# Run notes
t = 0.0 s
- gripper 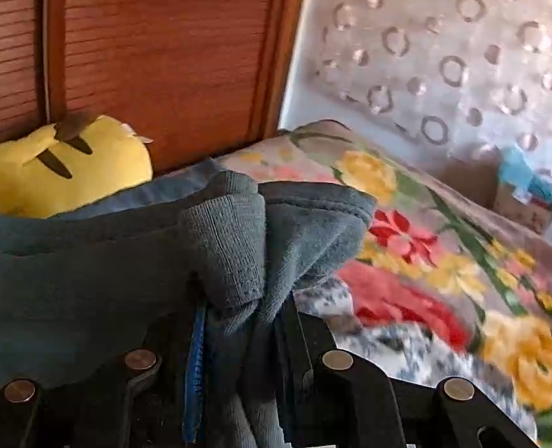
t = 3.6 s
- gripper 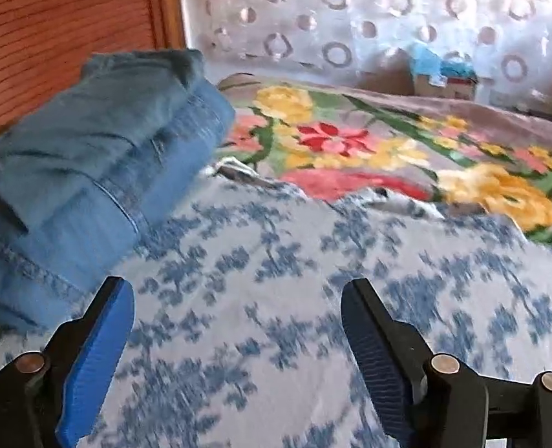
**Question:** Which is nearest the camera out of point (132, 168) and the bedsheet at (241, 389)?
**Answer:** the bedsheet at (241, 389)

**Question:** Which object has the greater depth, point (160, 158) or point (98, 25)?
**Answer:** point (98, 25)

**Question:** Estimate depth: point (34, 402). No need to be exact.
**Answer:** 64 mm

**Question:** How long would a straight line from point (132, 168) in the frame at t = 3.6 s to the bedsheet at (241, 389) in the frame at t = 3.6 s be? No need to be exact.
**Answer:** 201 mm

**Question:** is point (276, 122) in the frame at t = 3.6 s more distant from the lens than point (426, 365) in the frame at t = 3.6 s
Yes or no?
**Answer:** yes

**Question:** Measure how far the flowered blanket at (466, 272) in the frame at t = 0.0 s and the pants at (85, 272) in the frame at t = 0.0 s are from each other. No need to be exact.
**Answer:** 949 mm

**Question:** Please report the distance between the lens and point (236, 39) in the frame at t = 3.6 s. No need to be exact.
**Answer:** 2031 mm

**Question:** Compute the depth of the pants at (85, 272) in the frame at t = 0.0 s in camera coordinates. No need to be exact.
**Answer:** 155 mm

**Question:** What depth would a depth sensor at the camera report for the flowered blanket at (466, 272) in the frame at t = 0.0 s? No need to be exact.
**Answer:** 916 mm

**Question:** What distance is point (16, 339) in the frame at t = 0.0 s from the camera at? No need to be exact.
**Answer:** 161 mm

